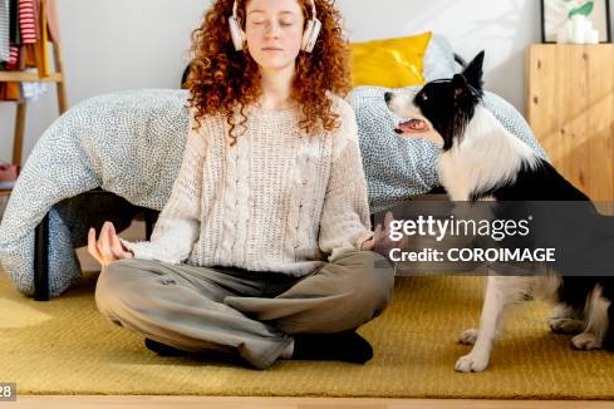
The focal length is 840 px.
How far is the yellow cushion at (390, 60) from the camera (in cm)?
365.8
